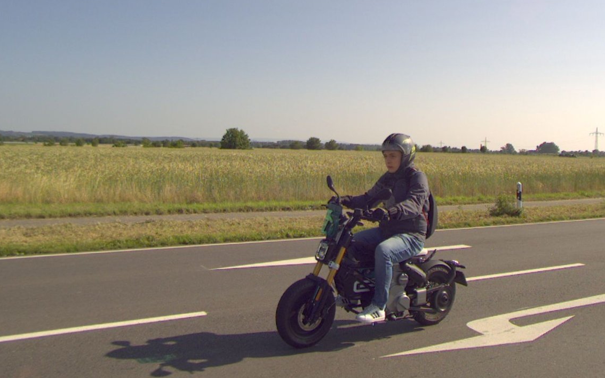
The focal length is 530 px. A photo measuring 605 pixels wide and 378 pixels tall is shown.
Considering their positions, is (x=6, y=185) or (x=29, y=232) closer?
(x=29, y=232)

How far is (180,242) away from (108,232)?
1.49 meters

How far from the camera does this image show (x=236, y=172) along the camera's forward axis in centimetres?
1999

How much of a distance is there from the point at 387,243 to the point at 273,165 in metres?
16.0

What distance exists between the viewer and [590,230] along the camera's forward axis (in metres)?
11.4

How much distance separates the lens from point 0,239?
8.69m

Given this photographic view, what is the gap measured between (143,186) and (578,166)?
22929mm

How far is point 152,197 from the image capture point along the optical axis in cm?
1689

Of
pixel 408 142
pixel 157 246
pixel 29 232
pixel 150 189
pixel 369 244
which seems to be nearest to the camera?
pixel 408 142

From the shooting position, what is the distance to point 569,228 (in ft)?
38.4

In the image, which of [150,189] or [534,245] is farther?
[150,189]

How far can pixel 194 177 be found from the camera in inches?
764

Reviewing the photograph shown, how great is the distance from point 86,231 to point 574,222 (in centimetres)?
1116

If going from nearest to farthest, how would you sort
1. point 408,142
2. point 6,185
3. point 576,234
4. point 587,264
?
point 408,142 < point 587,264 < point 576,234 < point 6,185

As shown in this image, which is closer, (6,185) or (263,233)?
(263,233)

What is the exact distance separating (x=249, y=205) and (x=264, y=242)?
7426mm

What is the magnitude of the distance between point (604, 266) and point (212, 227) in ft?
22.3

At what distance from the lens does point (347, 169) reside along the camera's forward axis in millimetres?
21611

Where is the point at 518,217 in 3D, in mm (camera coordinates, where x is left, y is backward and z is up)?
(-5607, -13509, -716)

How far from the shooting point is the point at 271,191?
62.7ft

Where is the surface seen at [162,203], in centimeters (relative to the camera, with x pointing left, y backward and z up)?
(411, -1563, -41)

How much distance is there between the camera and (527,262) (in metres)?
7.81

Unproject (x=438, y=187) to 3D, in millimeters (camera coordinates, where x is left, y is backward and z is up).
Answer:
(-1201, -4600, 15)
